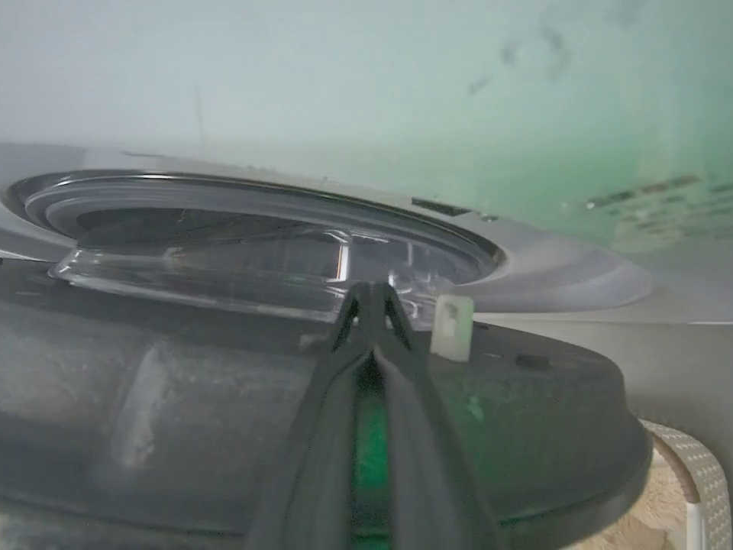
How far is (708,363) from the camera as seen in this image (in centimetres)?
41.9

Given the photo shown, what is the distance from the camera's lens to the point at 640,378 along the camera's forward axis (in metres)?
0.46

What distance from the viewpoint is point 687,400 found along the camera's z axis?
1.397ft

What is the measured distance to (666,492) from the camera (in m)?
0.39

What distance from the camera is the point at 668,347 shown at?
0.45 m

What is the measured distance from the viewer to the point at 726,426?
0.40 meters

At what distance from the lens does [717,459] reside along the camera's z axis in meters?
0.40
